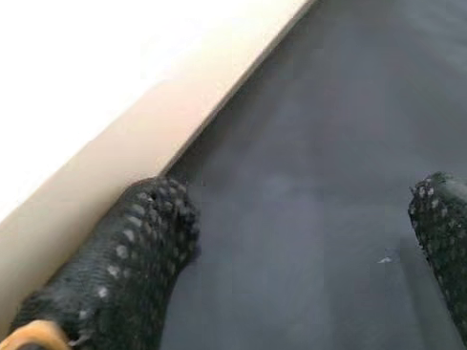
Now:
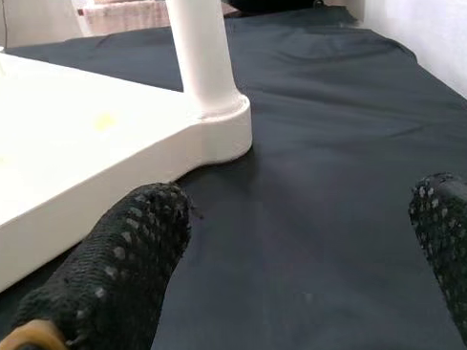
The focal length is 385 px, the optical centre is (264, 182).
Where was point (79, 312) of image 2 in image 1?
on the gripper
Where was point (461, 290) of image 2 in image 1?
on the gripper
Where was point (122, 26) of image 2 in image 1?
out of view
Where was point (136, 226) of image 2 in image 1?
on the gripper
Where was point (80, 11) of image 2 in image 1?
out of view
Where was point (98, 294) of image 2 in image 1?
on the gripper
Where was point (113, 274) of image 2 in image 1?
on the gripper
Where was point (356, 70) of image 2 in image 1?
out of view
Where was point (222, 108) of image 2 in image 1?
out of view
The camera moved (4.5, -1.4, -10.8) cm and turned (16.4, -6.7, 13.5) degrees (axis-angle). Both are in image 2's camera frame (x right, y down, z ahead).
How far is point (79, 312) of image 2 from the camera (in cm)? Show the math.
Match in image 1: it moves with the camera, so can't triangulate
Depth by eye ≈ 5.7 cm
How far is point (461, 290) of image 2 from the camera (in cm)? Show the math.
Match in image 1: it moves with the camera, so can't triangulate
Depth by eye ≈ 7.7 cm
